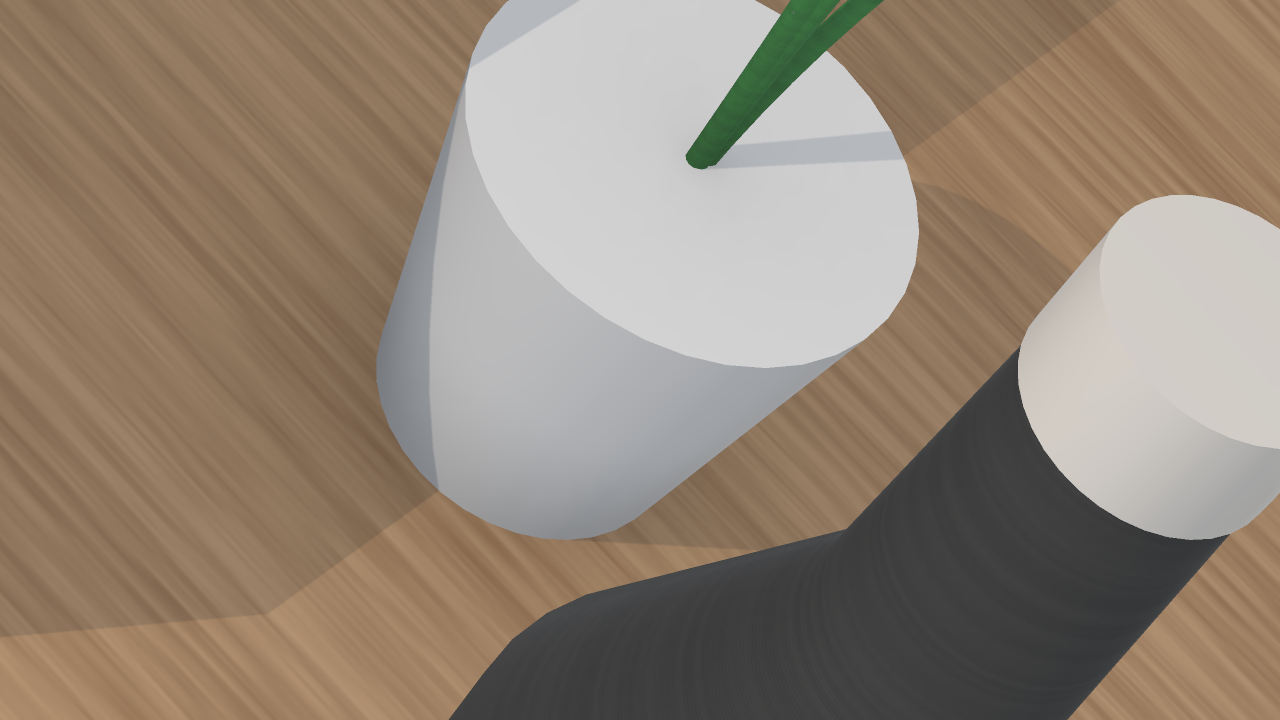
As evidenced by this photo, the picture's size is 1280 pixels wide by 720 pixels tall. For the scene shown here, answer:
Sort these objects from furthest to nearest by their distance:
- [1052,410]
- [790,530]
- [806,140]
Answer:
[790,530], [806,140], [1052,410]

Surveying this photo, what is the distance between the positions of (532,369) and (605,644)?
0.229m

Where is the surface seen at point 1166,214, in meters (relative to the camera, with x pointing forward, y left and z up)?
(0.401, -0.052, 0.014)

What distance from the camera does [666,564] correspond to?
745 millimetres

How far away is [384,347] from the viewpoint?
2.419 feet

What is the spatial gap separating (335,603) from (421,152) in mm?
108

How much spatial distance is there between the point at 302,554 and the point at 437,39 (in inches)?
5.12

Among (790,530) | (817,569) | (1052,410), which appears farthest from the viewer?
(790,530)

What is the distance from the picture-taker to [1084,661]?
16.52 inches

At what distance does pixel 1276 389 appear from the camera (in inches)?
15.47

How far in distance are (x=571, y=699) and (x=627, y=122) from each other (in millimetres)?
248

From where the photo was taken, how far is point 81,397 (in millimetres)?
713

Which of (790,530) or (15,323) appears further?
(790,530)

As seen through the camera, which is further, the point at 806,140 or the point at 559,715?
the point at 806,140

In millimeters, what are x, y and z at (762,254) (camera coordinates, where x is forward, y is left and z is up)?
(691, -21, 18)

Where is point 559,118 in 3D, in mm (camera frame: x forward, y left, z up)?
(689, 14, 41)

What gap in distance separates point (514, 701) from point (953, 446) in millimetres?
77

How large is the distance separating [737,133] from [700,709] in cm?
26.0

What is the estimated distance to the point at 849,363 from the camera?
0.793 m

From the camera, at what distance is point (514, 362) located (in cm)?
69.1

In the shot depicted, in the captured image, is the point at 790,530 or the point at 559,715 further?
the point at 790,530

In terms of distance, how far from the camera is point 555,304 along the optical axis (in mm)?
673

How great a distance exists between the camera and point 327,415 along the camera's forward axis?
0.733 m
